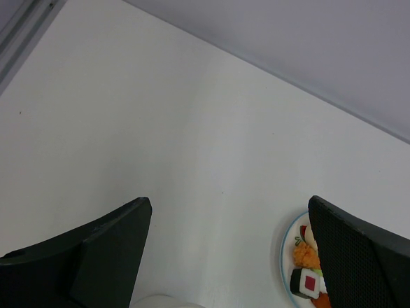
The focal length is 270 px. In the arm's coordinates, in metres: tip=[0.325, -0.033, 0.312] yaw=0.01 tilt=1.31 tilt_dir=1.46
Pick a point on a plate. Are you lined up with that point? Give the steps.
Plate: pixel (286, 269)
Spot straight below the gripper: (147, 256)
Error right in the picture ~ 0.234 m
Error up in the picture ~ -0.013 m
Picture right, in the arm's axes = (cos(yaw), sin(yaw)) = (cos(0.01), sin(0.01)) = (1.000, 0.010)
Picture up, in the arm's axes = (-sin(yaw), cos(yaw)) = (-0.010, 1.000)
Move = error right * picture right + error up * picture up = 0.234 * (1.000, 0.010) + (-0.013) * (-0.010, 1.000) = (0.234, -0.011) m
Goal = tip + move = (0.325, -0.033) + (0.234, -0.011) = (0.559, -0.044) m
Distance to move = sqrt(0.234**2 + (-0.011)**2) = 0.234 m
Lined up (within 0.02 m)? 0.234 >= 0.02, so no
